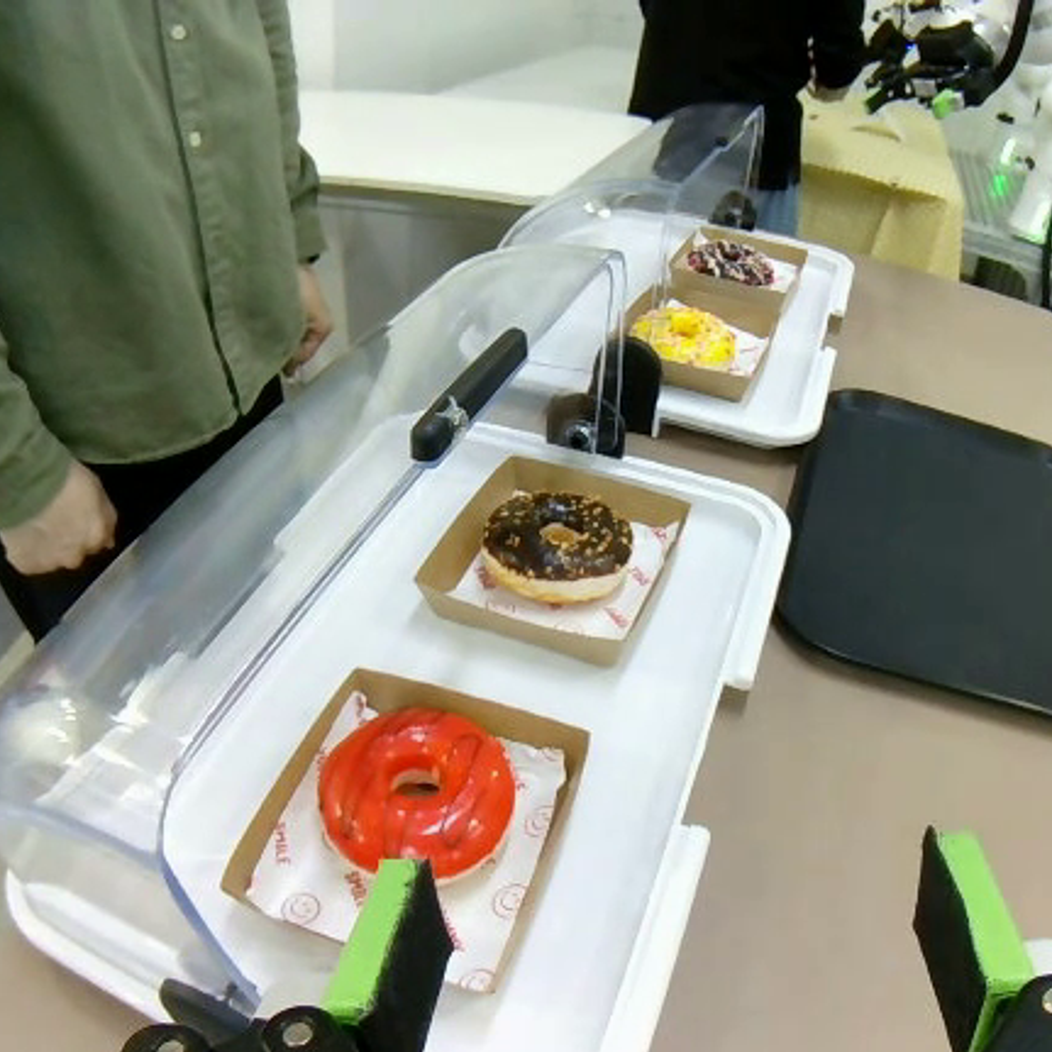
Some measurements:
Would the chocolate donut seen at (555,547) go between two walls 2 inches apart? No.
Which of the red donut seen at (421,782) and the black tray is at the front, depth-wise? red donut
